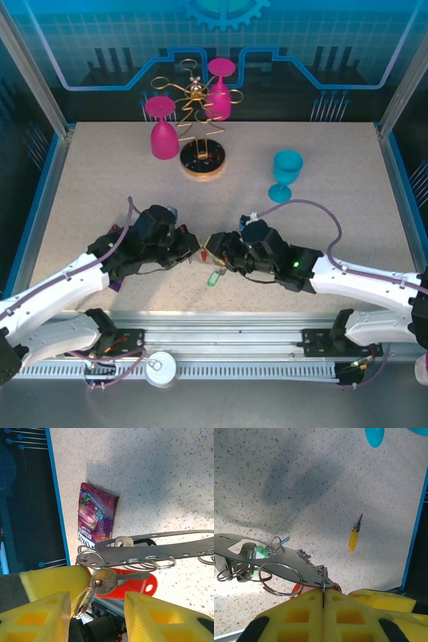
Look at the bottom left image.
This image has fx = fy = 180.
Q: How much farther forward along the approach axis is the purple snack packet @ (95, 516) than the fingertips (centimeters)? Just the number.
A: 27.8
